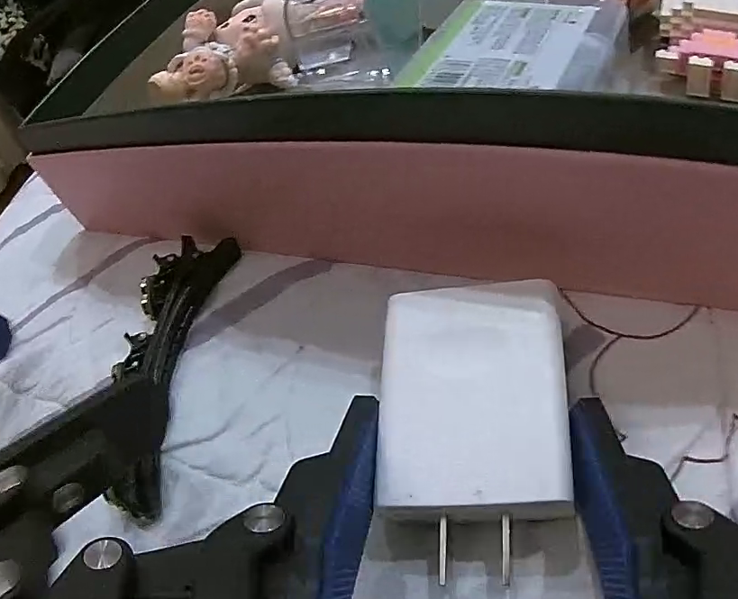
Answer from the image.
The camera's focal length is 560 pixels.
Question: Between the spot at pixel (237, 367) and the spot at pixel (64, 350), which is at greater depth?
A) the spot at pixel (64, 350)
B) the spot at pixel (237, 367)
Answer: A)

Question: Between the spot at pixel (246, 437) and the spot at pixel (730, 285), which is at greater depth?
A) the spot at pixel (246, 437)
B) the spot at pixel (730, 285)
Answer: A)

Question: Between the spot at pixel (514, 350) and the spot at pixel (107, 519), which is at greater depth?
A) the spot at pixel (514, 350)
B) the spot at pixel (107, 519)
Answer: B)

